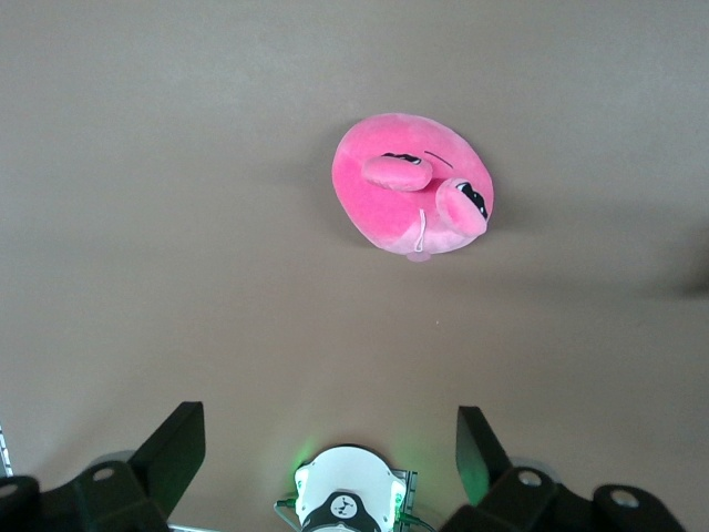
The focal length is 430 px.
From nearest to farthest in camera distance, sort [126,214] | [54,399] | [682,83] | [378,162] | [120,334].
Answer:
1. [378,162]
2. [682,83]
3. [126,214]
4. [120,334]
5. [54,399]

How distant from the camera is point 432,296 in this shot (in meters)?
0.588

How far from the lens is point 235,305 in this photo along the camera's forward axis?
2.059 feet

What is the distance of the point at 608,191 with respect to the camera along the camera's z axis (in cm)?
51.7

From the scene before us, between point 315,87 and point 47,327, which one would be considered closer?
point 315,87

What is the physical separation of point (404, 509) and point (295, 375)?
292mm

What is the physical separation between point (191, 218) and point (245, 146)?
0.129m

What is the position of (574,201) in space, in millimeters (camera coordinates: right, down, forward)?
(267, -86, 526)

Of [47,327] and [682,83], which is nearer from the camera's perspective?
[682,83]

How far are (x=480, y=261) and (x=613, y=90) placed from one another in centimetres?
24.5

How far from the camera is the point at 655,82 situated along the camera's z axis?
18.69 inches

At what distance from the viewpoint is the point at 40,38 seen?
1.766ft

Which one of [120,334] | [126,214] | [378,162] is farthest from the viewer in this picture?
[120,334]

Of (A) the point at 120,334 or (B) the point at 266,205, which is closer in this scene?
(B) the point at 266,205

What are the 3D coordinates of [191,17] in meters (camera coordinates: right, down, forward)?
(-0.199, -0.303, 0.509)

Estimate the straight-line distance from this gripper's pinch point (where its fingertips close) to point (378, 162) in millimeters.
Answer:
270

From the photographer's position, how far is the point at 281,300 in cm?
61.7

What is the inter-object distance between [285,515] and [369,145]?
0.641 metres

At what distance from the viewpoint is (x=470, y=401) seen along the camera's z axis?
24.94 inches

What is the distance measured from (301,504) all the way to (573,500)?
0.663 metres

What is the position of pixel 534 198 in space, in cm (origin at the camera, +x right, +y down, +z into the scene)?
(21.9, -8.9, 53.1)

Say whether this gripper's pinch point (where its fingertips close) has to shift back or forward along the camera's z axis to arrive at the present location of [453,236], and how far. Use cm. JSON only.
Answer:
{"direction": "forward", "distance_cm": 28.9}

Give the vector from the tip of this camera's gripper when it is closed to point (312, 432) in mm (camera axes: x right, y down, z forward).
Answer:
(-61, 197, 521)

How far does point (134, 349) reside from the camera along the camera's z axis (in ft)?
2.214

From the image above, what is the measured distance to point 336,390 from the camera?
65.5cm

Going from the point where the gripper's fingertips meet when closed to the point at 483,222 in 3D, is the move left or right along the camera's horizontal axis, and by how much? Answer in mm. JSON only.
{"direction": "right", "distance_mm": 123}

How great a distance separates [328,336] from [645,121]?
479 mm
